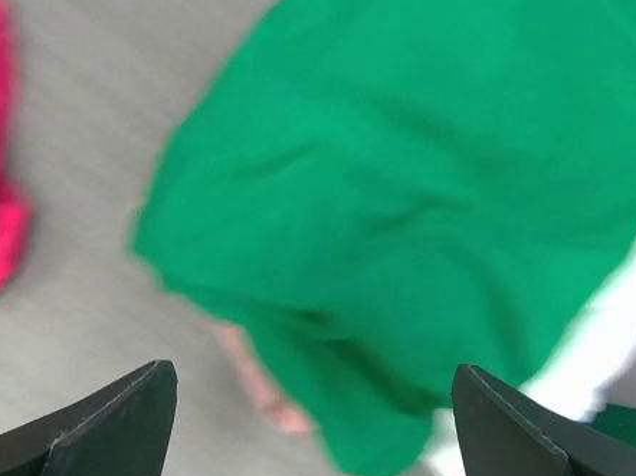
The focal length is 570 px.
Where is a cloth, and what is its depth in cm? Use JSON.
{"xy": [403, 189], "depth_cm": 24.8}
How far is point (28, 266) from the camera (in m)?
0.307
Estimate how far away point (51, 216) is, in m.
0.312
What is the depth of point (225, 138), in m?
0.247
